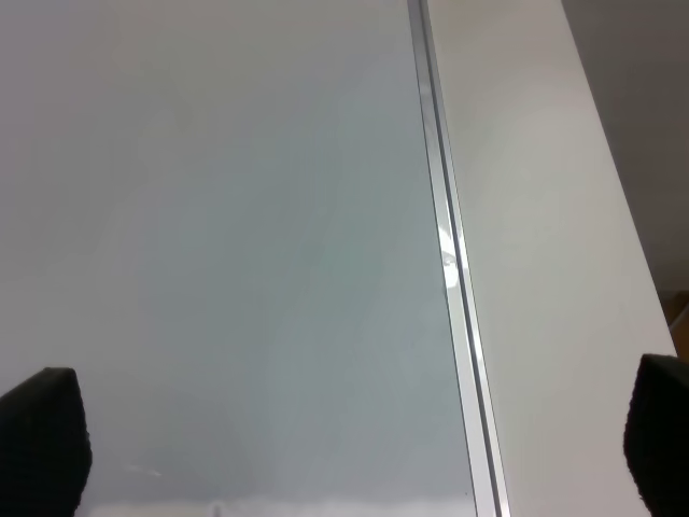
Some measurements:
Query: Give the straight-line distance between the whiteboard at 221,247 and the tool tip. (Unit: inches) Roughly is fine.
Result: approx 13 in
